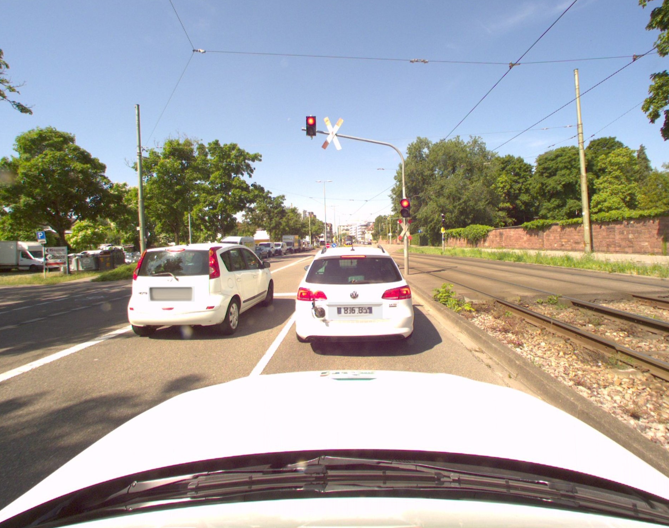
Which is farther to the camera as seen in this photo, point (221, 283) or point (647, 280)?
point (647, 280)

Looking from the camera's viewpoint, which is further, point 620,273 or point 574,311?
point 620,273

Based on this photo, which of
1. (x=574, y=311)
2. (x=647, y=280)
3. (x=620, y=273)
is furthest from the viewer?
(x=620, y=273)

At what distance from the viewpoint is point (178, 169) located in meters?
24.4

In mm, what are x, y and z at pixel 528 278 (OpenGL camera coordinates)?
(6128, -422, -10763)

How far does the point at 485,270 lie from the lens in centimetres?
1366

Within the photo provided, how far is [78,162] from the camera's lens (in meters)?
23.2

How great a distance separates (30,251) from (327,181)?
3384 centimetres

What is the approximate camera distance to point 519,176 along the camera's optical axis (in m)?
74.5

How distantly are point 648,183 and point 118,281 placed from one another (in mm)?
94461

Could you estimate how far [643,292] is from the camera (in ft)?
25.7

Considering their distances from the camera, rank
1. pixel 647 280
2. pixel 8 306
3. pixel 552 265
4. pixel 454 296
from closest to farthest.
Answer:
pixel 454 296
pixel 647 280
pixel 8 306
pixel 552 265

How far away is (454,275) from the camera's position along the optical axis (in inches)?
499

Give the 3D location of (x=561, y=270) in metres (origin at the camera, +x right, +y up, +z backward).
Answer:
(8.45, -0.23, -12.62)

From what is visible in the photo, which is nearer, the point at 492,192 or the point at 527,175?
the point at 492,192

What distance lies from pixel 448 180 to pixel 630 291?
4471cm

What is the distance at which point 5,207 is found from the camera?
20421 mm

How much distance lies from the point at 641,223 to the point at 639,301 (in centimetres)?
1284

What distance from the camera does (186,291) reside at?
543cm

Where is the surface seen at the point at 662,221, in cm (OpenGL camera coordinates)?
(1522, 194, -1546)

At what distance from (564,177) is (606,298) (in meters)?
80.1

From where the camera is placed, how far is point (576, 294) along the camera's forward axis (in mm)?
7875

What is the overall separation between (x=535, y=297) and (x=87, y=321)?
32.2ft
